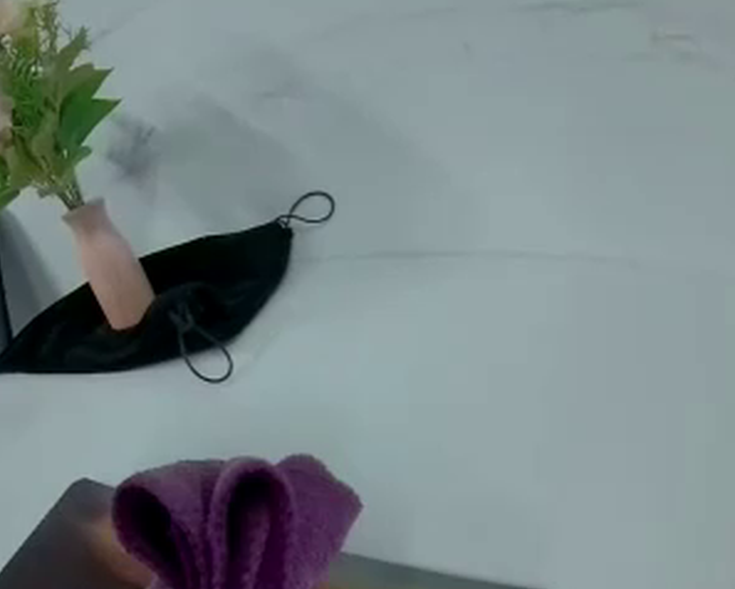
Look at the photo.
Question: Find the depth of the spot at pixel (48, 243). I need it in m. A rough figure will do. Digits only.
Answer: 0.49

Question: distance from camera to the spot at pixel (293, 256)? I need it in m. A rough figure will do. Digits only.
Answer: 0.42

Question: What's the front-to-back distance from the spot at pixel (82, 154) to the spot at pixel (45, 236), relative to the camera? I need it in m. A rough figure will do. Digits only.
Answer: 0.26

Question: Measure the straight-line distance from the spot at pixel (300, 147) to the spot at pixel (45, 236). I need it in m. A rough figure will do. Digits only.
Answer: 0.47

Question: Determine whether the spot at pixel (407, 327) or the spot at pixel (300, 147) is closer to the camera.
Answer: spot at pixel (407, 327)

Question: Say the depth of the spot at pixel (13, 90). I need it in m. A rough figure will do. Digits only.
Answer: 0.19

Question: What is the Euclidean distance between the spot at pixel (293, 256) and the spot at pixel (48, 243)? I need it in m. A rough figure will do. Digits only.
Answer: 0.44

